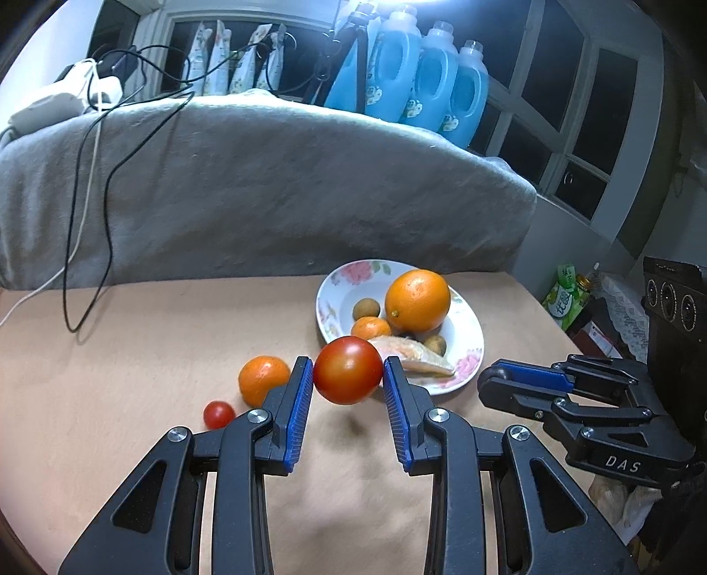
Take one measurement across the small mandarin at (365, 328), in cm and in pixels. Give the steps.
Physical size ≈ 3.4 cm
Opposite edges: (350, 331), (388, 324)
Apparent size = √((388 - 350)² + (331 - 324)²) = 39 px
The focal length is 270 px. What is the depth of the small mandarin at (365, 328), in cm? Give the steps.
Depth = focal length × physical size / apparent size = 270 × 3.4 / 39 = 23.5 cm
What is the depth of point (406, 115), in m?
0.485
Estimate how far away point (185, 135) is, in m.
0.172
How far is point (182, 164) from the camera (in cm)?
18.8
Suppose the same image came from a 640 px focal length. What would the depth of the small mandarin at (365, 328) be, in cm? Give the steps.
Depth = focal length × physical size / apparent size = 640 × 3.4 / 39 = 55.8 cm
